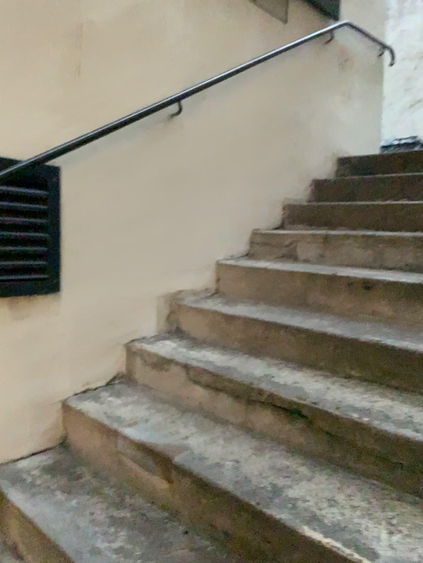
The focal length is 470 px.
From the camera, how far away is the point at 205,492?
1276 mm

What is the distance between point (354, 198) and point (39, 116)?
1811mm

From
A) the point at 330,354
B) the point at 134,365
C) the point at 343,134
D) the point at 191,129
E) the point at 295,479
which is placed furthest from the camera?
the point at 343,134

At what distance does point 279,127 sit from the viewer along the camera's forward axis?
283 centimetres

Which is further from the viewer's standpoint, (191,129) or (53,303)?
(191,129)

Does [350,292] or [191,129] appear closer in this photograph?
[350,292]

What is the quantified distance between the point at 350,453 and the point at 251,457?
277mm

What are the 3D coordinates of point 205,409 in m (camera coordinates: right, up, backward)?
(-0.02, -0.47, -1.66)

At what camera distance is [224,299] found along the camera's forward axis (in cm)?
231

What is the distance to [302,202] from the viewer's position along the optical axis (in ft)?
9.75

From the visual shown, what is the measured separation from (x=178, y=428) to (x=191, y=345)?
0.51m

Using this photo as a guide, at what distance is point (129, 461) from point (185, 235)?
1.12 metres

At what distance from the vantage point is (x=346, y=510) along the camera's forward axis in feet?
3.62

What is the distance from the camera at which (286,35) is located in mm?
2740

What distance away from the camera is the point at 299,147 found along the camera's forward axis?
9.82ft

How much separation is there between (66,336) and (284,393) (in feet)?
2.83

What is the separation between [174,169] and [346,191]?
1196 mm

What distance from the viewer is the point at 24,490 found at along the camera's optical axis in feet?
4.87

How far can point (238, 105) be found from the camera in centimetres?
254

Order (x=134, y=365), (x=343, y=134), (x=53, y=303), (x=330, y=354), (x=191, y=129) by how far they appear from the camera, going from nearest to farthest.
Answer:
(x=330, y=354) < (x=53, y=303) < (x=134, y=365) < (x=191, y=129) < (x=343, y=134)

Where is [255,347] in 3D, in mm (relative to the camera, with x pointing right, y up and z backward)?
(178, -286, -1869)

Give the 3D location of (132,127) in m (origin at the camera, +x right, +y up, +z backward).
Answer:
(-0.33, 0.63, -2.00)

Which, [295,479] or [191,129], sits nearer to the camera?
[295,479]
